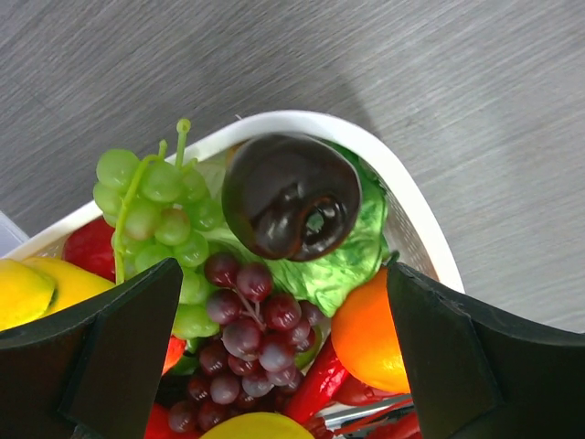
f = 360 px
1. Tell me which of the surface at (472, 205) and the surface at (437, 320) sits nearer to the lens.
Looks like the surface at (437, 320).
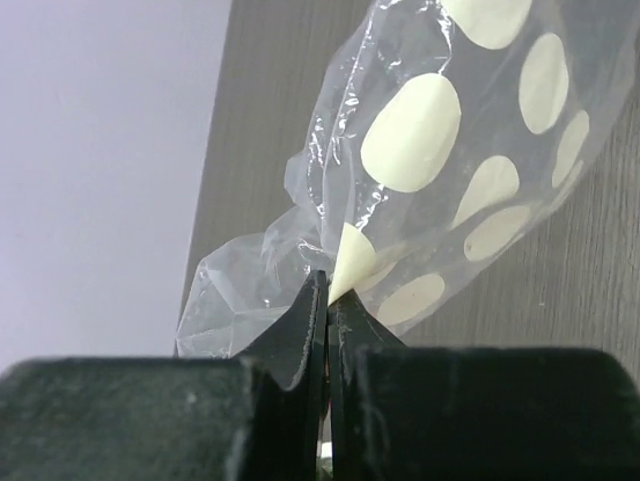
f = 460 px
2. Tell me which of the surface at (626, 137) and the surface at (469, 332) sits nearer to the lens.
Looks like the surface at (626, 137).
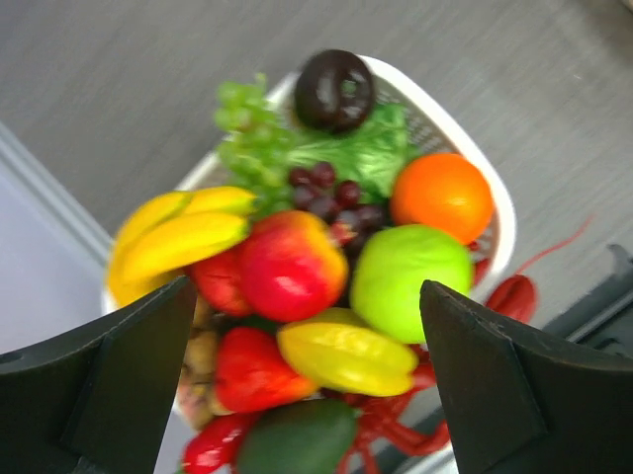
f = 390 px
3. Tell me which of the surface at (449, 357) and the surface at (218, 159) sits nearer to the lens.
Looks like the surface at (449, 357).
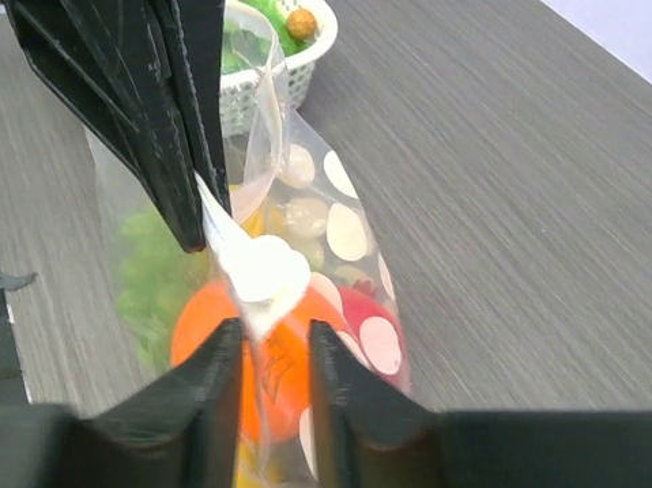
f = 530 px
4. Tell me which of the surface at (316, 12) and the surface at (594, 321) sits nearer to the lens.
Looks like the surface at (594, 321).
